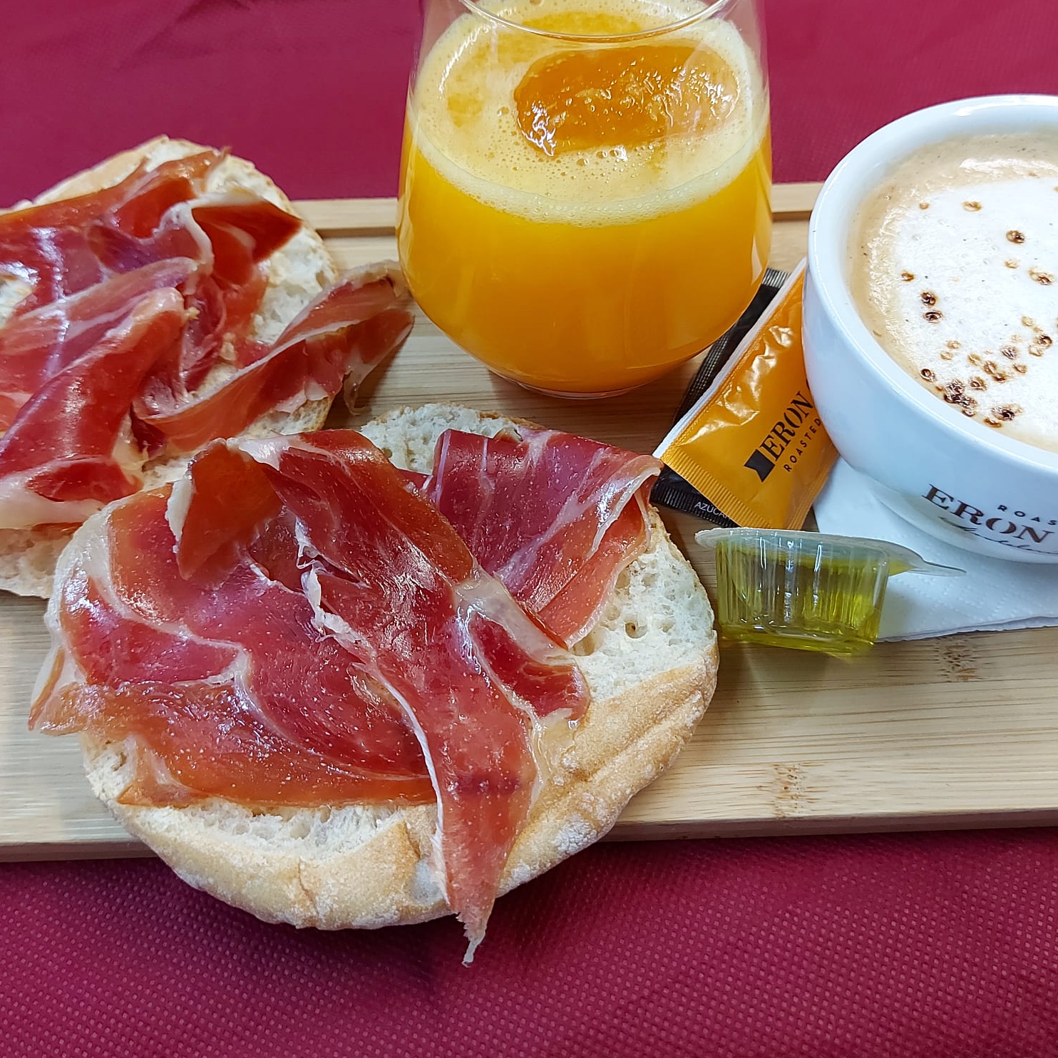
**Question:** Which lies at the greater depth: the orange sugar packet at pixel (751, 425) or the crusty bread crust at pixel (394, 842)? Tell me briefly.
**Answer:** The orange sugar packet is further.

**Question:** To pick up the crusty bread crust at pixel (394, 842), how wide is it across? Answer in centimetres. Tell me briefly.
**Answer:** roughly 11.7 cm

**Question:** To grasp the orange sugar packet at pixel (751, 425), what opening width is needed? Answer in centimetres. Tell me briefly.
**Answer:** 3.5 cm or so.

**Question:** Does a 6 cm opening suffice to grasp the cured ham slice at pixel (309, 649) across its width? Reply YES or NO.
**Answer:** NO

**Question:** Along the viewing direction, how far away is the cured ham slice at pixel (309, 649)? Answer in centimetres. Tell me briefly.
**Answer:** The camera is 36.5 cm from the cured ham slice at pixel (309, 649).

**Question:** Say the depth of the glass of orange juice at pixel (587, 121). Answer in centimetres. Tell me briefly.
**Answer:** The depth is 36.1 cm.

